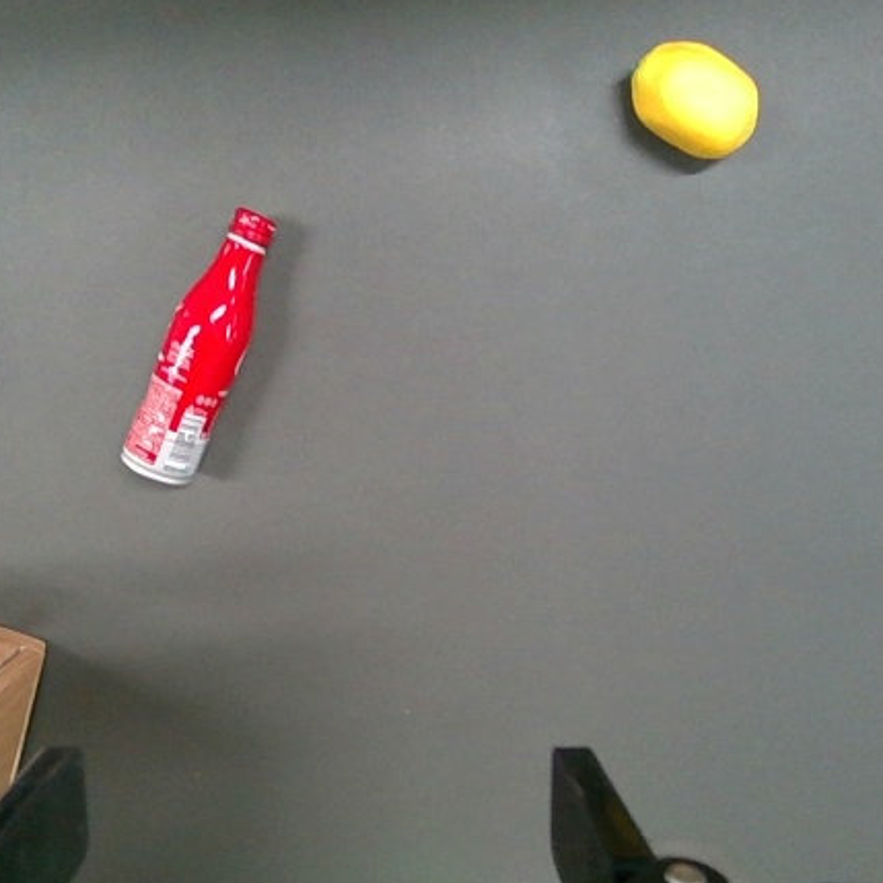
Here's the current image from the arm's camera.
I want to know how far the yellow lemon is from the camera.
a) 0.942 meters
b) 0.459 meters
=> b)
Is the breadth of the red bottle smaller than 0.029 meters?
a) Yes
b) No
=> b)
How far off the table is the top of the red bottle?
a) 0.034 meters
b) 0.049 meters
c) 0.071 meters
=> b)
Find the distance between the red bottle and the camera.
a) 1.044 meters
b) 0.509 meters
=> b)
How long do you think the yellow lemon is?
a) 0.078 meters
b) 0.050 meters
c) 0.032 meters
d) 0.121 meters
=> a)
